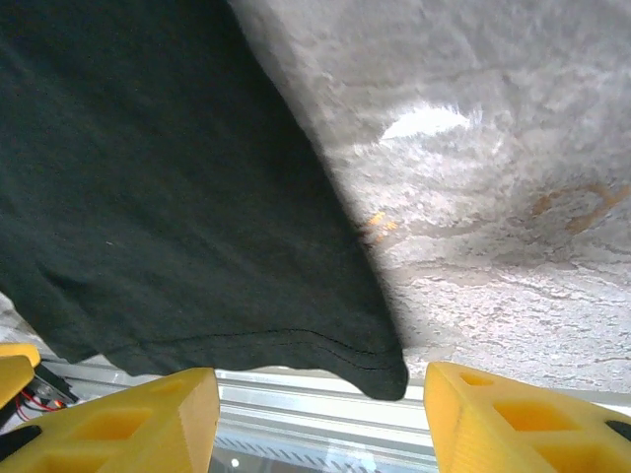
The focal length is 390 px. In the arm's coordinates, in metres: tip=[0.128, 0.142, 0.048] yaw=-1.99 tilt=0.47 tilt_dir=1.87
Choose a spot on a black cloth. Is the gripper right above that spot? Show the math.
Black cloth: pixel (178, 236)
Spot straight below the gripper: (359, 283)
Offset right in the image ~ -0.064 m
Offset up in the image ~ 0.001 m
Image right, in the arm's axes = (cos(yaw), sin(yaw)) = (cos(-1.99), sin(-1.99)) = (-0.407, -0.913)
Image up, in the arm's axes = (-sin(yaw), cos(yaw)) = (0.913, -0.407)
Move = offset right * image right + offset up * image up = -0.064 * (-0.407, -0.913) + 0.001 * (0.913, -0.407) = (0.027, 0.058) m
New position = tip + move = (0.128, 0.142) + (0.027, 0.058) = (0.155, 0.200) m
Distance to move = sqrt(0.027**2 + 0.058**2) = 0.064 m
Lined up (within 0.02 m)? 0.064 >= 0.02, so no
